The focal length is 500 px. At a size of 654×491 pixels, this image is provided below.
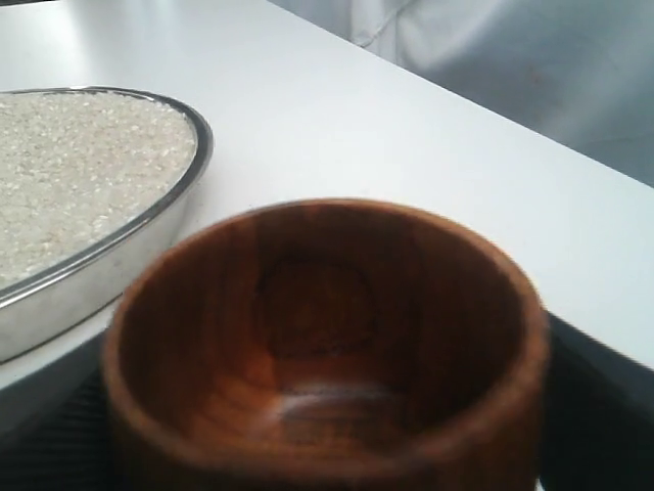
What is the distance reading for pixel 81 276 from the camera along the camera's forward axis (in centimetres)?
16.0

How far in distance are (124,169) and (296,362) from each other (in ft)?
0.454

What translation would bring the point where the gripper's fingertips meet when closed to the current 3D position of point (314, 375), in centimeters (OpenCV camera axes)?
(-0.5, 0.5, 1.0)

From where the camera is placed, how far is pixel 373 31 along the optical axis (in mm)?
821

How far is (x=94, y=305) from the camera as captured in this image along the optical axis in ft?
0.591

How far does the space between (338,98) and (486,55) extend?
1.092 feet

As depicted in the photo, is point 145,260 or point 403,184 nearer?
point 145,260

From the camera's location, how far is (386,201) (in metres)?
0.248

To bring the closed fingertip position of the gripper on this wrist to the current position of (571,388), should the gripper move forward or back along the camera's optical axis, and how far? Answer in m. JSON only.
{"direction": "back", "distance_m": 0.023}

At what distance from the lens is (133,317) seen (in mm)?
99

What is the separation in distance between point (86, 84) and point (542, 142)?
0.370 m

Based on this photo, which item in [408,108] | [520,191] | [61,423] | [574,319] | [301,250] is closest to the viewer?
[61,423]

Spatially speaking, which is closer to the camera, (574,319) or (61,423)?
(61,423)

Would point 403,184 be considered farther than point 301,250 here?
Yes

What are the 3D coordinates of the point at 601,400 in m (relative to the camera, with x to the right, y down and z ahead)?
(0.048, 0.030, 0.088)

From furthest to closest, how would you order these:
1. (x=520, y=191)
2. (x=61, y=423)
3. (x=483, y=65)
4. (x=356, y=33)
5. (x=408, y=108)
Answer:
(x=356, y=33), (x=483, y=65), (x=408, y=108), (x=520, y=191), (x=61, y=423)

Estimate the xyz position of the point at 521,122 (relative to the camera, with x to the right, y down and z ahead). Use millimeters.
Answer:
(233, -123, 606)

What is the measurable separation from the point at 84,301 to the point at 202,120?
11.7 cm

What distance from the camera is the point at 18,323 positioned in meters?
0.155

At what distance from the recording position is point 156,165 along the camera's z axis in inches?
8.68

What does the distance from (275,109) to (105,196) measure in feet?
0.607

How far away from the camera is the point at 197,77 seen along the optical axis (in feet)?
1.449

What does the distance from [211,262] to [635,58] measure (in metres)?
0.495

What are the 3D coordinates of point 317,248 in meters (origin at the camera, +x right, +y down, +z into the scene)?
(-0.002, 0.006, 0.122)

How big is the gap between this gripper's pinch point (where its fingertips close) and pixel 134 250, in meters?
0.096

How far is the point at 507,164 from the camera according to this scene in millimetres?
275

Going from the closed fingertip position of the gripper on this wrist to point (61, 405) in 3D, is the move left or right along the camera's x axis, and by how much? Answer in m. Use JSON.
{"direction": "left", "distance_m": 0.046}
